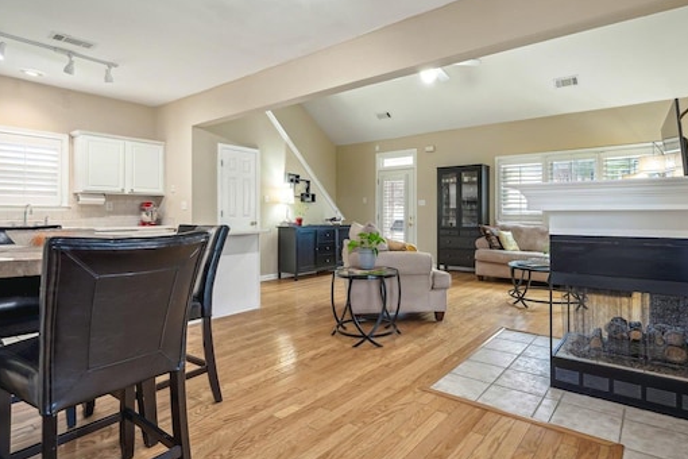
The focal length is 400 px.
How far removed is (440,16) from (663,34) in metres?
3.63

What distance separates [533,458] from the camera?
1792 millimetres

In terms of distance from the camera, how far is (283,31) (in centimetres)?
344

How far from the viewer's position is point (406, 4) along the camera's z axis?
2.90 meters

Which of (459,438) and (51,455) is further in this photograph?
(459,438)

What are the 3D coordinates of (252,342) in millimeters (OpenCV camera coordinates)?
(-765, 960, 3541)

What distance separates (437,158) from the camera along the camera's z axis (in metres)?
7.89

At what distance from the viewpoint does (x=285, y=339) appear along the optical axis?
360 centimetres

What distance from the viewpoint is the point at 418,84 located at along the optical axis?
267 inches

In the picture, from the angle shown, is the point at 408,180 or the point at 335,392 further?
the point at 408,180

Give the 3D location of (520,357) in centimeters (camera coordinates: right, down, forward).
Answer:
(135, 97, 299)

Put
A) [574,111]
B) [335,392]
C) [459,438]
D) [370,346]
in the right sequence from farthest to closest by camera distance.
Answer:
[574,111] → [370,346] → [335,392] → [459,438]

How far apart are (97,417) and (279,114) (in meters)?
6.22

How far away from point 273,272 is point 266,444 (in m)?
5.15

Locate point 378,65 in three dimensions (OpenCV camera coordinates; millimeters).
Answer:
(302, -1400, 3340)

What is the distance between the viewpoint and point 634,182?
2025 millimetres

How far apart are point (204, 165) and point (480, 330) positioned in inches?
159

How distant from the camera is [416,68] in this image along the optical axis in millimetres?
3158

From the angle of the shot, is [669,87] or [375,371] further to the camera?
[669,87]

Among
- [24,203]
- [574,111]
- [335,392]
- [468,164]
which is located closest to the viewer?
[335,392]

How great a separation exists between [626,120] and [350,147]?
5391mm

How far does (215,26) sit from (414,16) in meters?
1.68

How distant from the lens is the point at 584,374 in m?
2.35
